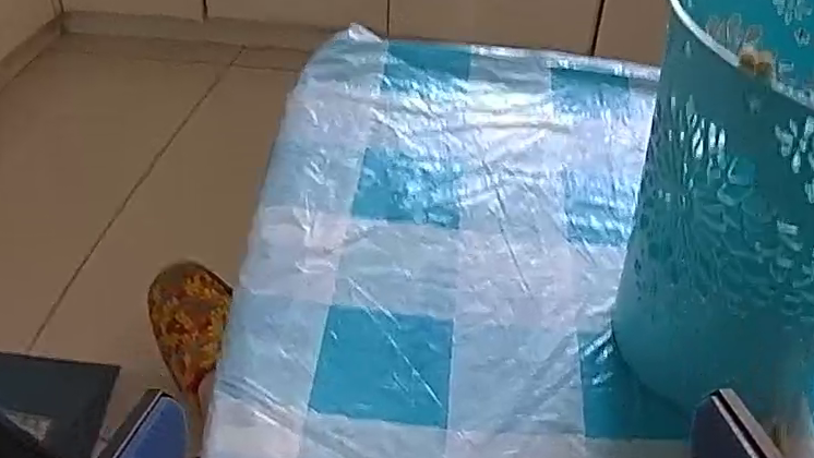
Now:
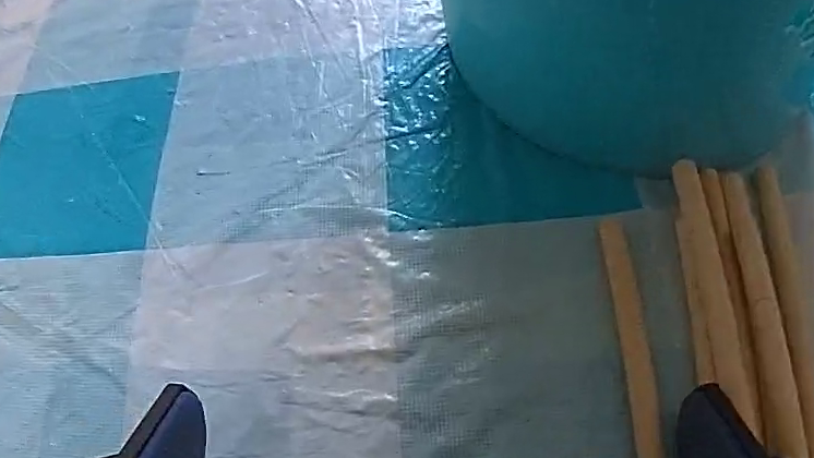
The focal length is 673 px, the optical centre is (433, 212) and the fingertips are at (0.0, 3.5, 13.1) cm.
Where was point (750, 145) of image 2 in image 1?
[772, 409]
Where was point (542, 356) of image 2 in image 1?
out of view
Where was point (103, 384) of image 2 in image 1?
out of view
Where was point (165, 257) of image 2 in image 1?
[460, 435]
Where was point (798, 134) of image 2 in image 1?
[794, 405]
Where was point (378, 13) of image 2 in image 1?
[571, 305]
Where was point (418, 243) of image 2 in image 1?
[600, 445]
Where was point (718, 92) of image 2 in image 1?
[760, 387]
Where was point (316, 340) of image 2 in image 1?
out of view
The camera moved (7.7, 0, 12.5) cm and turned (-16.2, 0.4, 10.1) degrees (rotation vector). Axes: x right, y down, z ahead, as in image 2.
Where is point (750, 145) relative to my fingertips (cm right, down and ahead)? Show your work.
In image 1: (772, 409)
Lens distortion: too large to triangulate
Estimated depth ≈ 14.0 cm
Right of the camera ≈ 7.2 cm
Down from the camera ≈ -1.5 cm
Offset = (right, down, depth) − fingertips = (7.2, -1.5, 14.0) − (0.0, 3.5, 13.1) = (7.2, -5.0, 0.9) cm
Between the fingers? no
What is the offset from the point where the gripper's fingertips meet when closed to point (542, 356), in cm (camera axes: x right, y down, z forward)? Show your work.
In image 1: out of view, so can't triangulate
Estimated depth ≈ 12.7 cm
Right of the camera = (x − centre x) × depth ÷ focal length = (542 − 433) × 12.7 ÷ 673 = 2.1 cm
Down from the camera = (y − centre y) × depth ÷ focal length = (356 − 212) × 12.7 ÷ 673 = 2.7 cm
Offset = (right, down, depth) − fingertips = (2.1, 2.7, 12.7) − (0.0, 3.5, 13.1) = (2.1, -0.8, -0.4) cm
Between the fingers? maybe
